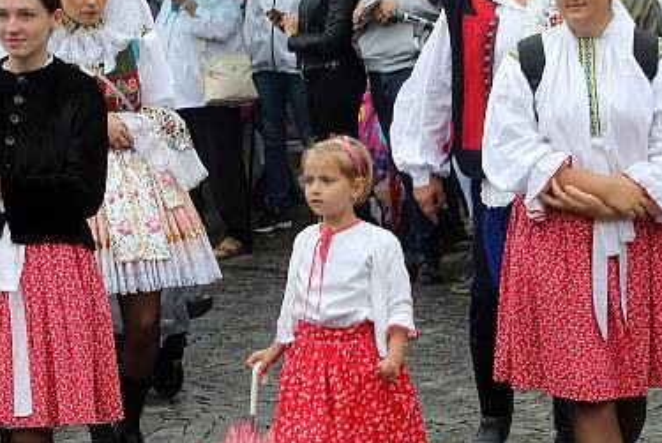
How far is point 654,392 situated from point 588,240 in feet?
9.38

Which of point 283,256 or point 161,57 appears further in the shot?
point 283,256

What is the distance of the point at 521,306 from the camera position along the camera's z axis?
6.85m

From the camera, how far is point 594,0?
6.72 m

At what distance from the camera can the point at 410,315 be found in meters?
6.70

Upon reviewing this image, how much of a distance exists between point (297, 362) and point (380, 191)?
238 inches

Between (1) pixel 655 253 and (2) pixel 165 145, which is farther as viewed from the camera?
(2) pixel 165 145

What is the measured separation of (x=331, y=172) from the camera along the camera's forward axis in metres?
6.81

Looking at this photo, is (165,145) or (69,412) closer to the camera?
(69,412)

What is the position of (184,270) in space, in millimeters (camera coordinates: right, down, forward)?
(-540, 183, 8243)

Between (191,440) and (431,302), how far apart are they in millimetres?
3324

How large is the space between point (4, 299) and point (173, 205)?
192 cm

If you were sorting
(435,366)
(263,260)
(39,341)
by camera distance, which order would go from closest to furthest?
(39,341)
(435,366)
(263,260)

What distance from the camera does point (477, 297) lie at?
8.16 metres

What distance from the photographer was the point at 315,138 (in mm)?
13139

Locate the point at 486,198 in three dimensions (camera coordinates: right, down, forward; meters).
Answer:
(0.53, -0.08, 7.71)

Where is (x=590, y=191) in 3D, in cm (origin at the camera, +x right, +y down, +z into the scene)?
(76, -9, 662)

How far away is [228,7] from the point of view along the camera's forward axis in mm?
13389

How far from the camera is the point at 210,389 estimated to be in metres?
9.78

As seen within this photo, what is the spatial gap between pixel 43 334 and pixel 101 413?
307mm

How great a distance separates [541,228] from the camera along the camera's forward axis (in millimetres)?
6777

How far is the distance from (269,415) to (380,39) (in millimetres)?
3594

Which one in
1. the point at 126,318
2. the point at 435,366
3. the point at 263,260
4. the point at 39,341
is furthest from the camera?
the point at 263,260
